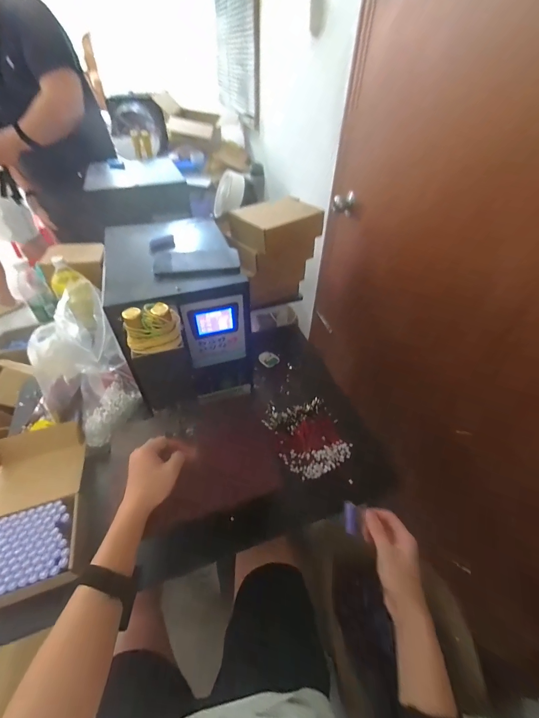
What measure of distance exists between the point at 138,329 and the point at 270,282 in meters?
0.63

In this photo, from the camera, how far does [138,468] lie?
0.47 meters

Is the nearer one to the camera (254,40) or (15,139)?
(15,139)

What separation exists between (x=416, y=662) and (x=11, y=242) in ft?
8.21

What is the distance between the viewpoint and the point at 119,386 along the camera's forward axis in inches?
24.72

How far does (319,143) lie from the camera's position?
1.64 m

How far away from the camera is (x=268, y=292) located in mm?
978

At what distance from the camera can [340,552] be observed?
1143 mm

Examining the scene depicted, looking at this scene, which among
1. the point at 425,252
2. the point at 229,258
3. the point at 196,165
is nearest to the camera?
the point at 229,258

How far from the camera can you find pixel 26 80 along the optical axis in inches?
42.05

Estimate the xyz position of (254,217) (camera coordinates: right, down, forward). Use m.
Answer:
(-0.041, -0.393, 0.854)

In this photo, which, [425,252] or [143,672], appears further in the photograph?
[425,252]

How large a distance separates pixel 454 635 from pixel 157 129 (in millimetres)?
2747

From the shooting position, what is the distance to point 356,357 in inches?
40.73

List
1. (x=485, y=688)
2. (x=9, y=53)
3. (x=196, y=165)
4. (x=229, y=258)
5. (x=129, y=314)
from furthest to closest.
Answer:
(x=196, y=165), (x=9, y=53), (x=485, y=688), (x=229, y=258), (x=129, y=314)

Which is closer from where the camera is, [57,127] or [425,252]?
[425,252]

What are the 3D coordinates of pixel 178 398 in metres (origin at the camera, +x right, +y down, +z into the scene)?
(-0.185, 0.080, 0.630)

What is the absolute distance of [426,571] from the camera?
0.95 m

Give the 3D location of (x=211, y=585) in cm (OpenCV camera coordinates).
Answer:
(-19.6, 76.8, 104.7)

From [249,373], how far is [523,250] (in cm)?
55.4

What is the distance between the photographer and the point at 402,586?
417mm

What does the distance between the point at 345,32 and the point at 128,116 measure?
126.8cm

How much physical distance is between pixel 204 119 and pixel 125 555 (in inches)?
90.29
